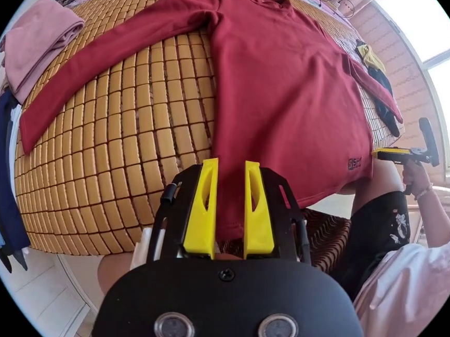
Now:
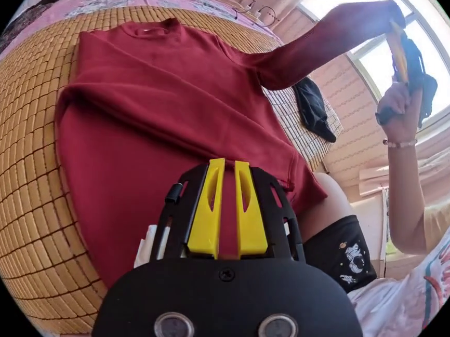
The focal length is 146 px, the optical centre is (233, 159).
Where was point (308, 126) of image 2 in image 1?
[380, 114]
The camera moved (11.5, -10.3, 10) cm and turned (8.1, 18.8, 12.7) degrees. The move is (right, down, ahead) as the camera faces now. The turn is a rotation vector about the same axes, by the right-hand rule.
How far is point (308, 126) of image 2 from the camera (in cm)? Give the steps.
Same point in image 1: (380, 114)
Lens distortion: too large to triangulate
Depth by eye ≈ 47.9 cm
